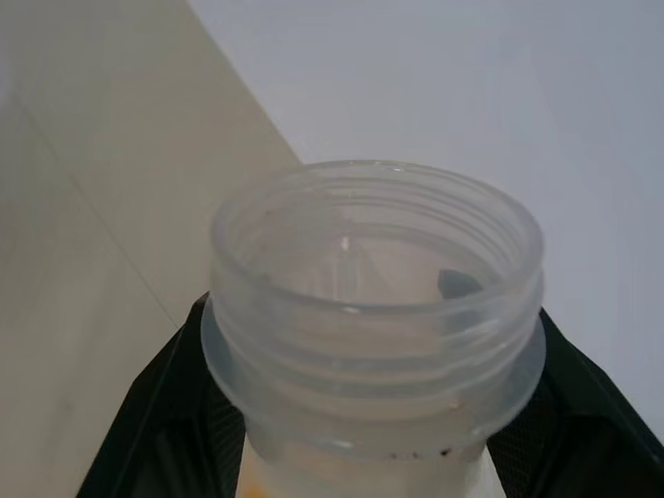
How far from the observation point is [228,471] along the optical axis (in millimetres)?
70

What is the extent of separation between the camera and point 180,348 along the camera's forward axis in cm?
6.7

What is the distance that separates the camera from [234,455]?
0.072m

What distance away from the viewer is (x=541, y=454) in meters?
0.065

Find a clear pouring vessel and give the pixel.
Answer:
[374,302]

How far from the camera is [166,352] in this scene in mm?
67
